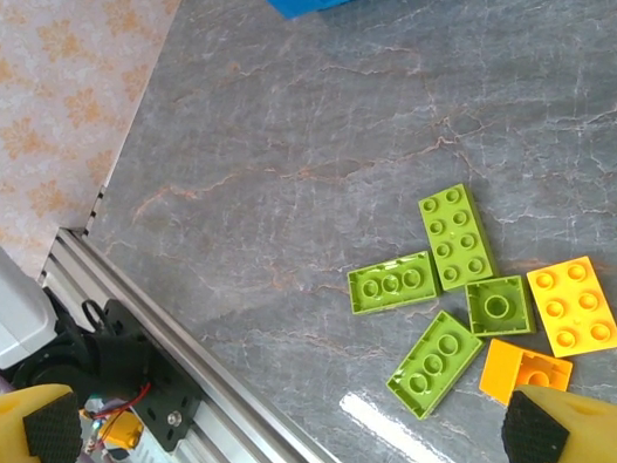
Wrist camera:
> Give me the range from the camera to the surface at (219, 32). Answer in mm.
537 mm
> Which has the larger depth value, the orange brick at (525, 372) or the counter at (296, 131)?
the counter
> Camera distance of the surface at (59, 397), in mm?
84 mm
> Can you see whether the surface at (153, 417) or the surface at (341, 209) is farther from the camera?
the surface at (153, 417)
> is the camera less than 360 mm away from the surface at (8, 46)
nope
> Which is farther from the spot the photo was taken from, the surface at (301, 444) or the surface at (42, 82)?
the surface at (42, 82)
